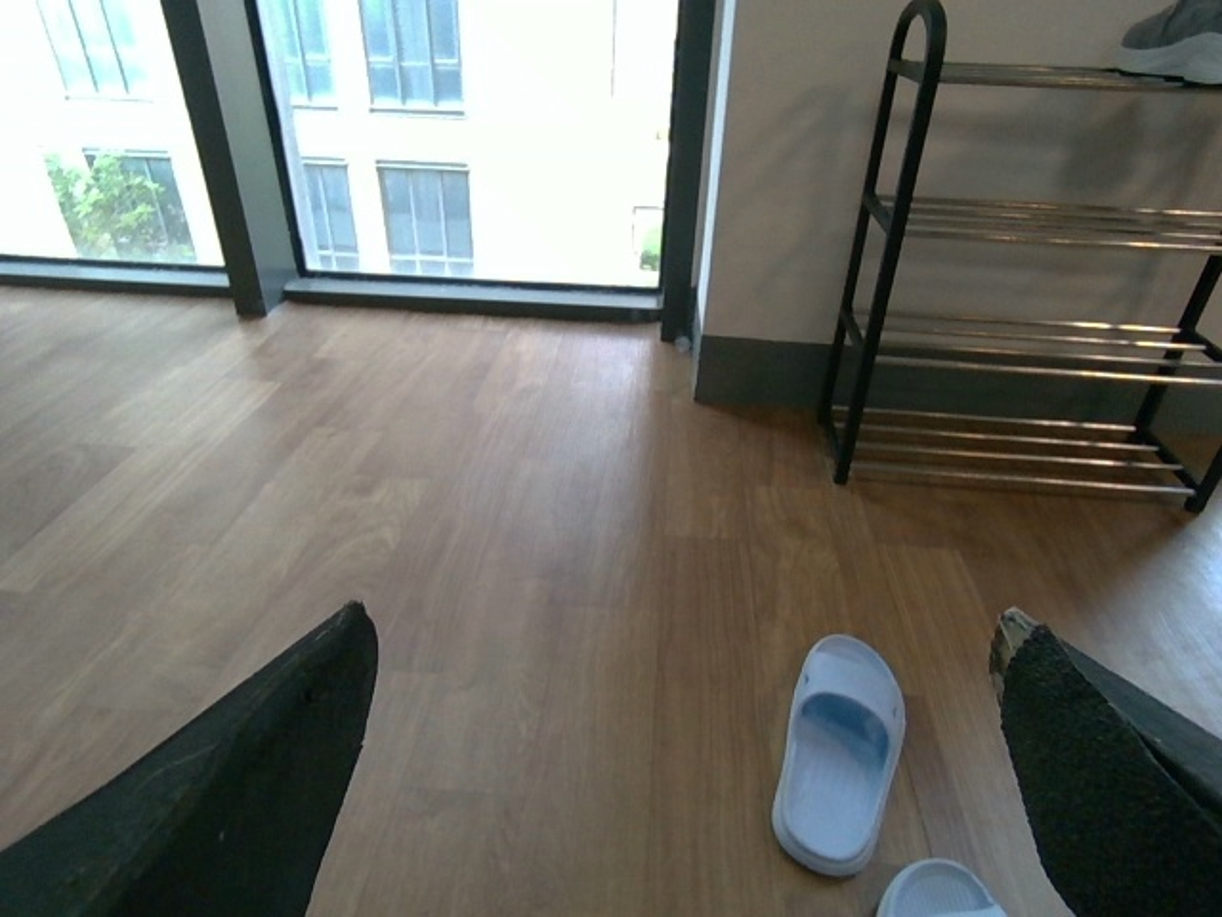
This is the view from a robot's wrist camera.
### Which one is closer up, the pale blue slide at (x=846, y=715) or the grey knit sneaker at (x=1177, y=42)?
the pale blue slide

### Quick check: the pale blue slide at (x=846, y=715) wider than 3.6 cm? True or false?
true

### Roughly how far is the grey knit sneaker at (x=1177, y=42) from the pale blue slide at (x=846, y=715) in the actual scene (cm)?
79.0 cm

